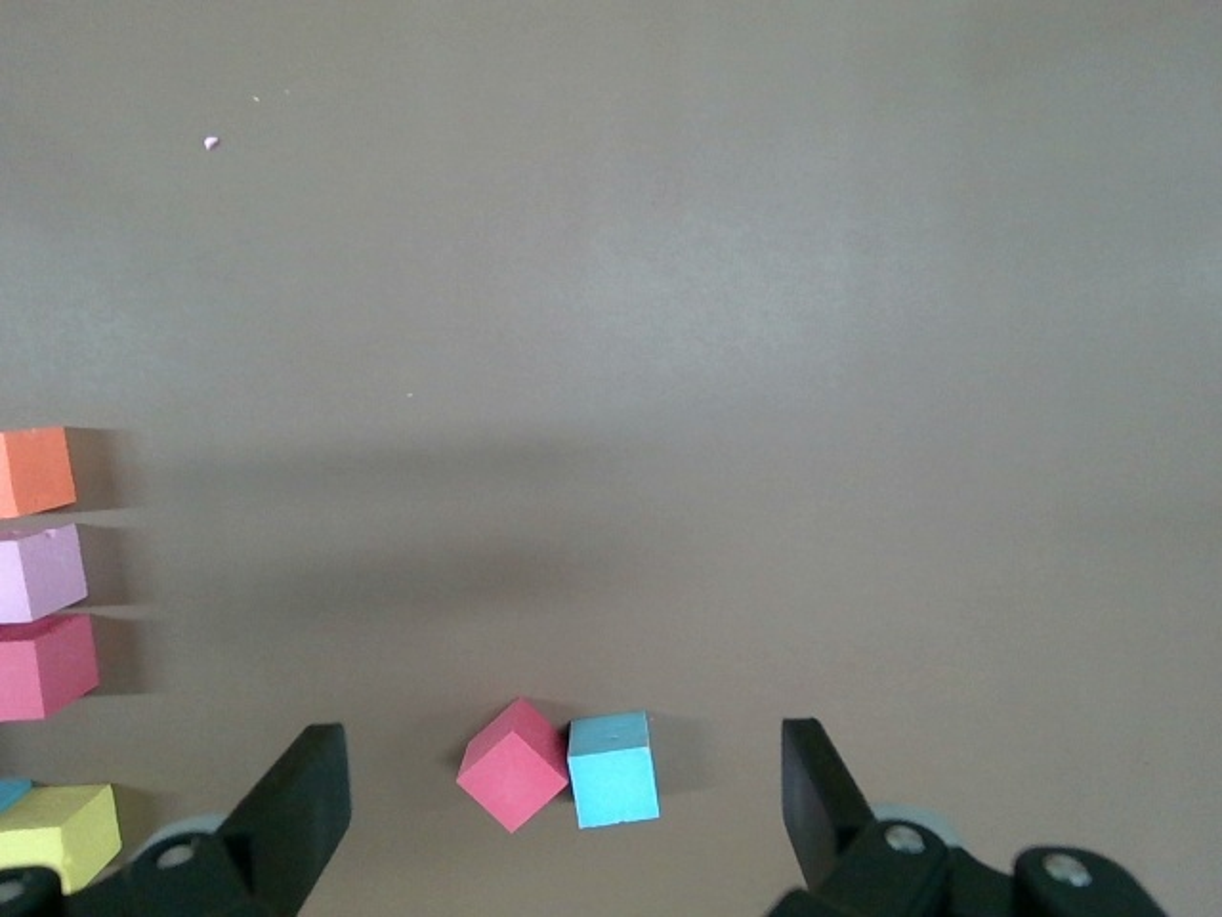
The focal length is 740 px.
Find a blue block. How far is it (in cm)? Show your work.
Position in the image: (613, 774)
Endpoints: (604, 717), (619, 821)
Apparent size = sqrt((619 - 604)**2 + (821 - 717)**2) = 105 px
Actual size ~ 7.6 cm
Depth = focal length * actual size / apparent size = 740 * 7.6 / 105 = 53.6 cm
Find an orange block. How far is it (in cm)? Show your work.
Position in the image: (35, 472)
Endpoints: (32, 431), (38, 511)
Apparent size = sqrt((38 - 32)**2 + (511 - 431)**2) = 80 px
Actual size ~ 5.8 cm
Depth = focal length * actual size / apparent size = 740 * 5.8 / 80 = 53.6 cm
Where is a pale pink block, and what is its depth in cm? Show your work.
Position in the image: (41, 558)
Endpoints: (36, 530), (44, 614)
Apparent size = sqrt((44 - 36)**2 + (614 - 530)**2) = 84 px
Actual size ~ 6.1 cm
Depth = focal length * actual size / apparent size = 740 * 6.1 / 84 = 53.7 cm
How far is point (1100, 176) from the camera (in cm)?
55.1
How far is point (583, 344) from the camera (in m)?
0.560
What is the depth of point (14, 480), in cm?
50.4
